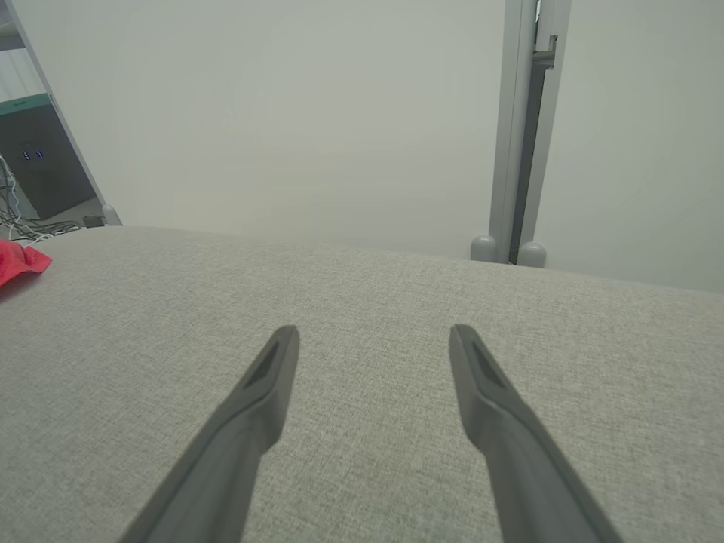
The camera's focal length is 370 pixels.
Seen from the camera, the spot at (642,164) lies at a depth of 45.7 cm.
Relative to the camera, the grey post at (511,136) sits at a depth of 52.3 cm.
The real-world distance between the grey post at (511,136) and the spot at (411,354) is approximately 43.8 cm.
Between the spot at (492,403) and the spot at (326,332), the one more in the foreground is the spot at (492,403).
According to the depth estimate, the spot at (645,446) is 13.7 cm from the camera.
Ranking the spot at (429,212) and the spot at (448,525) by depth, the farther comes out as the spot at (429,212).
